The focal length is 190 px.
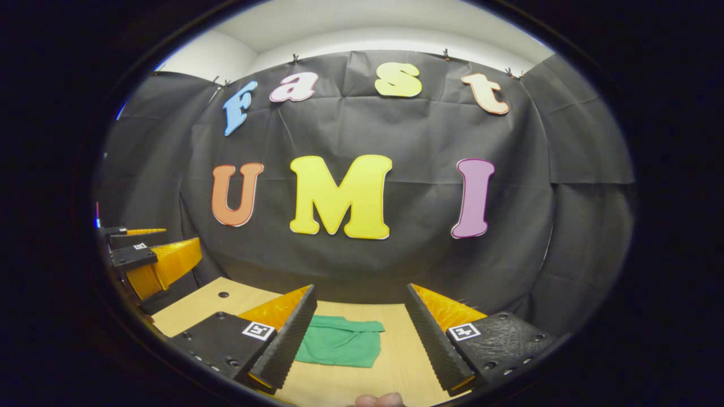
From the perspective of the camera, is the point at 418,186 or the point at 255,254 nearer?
the point at 418,186

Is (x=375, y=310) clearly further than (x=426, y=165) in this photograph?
Yes

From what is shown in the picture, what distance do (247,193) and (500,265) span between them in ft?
3.524

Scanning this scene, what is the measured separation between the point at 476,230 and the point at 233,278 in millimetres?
1109

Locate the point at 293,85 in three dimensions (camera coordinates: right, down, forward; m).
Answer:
(-0.319, -0.637, 0.586)

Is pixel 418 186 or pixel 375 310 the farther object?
pixel 375 310

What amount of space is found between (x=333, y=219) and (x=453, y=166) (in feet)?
1.501

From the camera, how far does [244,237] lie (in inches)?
24.46

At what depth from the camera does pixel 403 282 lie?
0.614 meters

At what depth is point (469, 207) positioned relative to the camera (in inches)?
20.92

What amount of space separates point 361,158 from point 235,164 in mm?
539

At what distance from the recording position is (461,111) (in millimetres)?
527

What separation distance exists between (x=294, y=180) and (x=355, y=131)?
0.962 feet

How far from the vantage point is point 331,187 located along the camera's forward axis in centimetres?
59.5

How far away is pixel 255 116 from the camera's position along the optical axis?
23.10 inches

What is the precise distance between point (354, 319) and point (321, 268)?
26.0 centimetres

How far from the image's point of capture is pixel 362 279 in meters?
0.612

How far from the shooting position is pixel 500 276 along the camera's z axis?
532 millimetres

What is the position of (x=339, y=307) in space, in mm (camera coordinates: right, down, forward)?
(-100, 461, 635)

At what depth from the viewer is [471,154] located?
0.532 meters

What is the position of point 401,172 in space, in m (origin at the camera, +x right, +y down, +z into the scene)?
(0.126, -0.135, 0.572)
